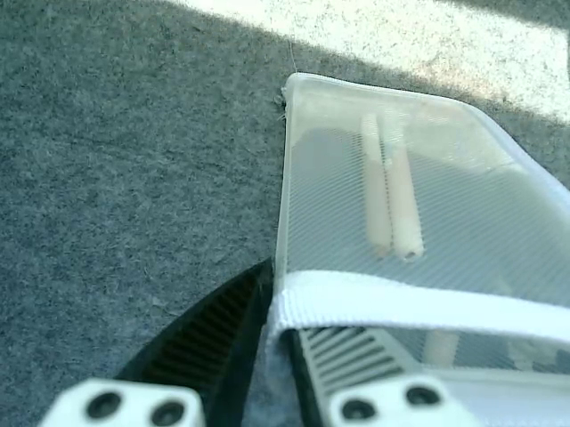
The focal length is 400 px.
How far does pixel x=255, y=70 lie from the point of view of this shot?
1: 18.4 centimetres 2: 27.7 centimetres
2
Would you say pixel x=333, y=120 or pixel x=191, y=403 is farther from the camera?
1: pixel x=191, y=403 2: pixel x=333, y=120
2
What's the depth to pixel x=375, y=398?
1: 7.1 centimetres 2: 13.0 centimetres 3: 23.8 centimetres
1
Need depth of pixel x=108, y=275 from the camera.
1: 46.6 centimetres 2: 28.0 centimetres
2
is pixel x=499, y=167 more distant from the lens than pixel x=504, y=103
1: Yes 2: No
2
